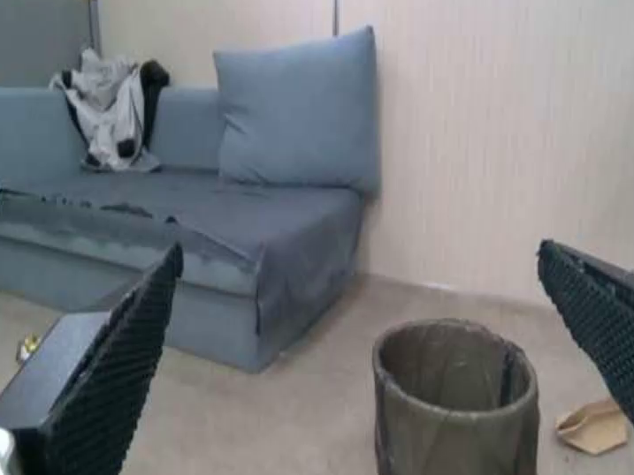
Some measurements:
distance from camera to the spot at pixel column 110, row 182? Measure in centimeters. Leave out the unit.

169.4

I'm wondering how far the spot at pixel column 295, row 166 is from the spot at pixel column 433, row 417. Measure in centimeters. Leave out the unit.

122.4

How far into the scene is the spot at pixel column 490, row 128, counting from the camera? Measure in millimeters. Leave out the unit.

1575

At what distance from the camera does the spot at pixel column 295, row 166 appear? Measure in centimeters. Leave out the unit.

170.0

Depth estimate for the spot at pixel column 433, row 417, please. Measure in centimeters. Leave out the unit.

56.0

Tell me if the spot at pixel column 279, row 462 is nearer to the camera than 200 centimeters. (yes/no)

Yes

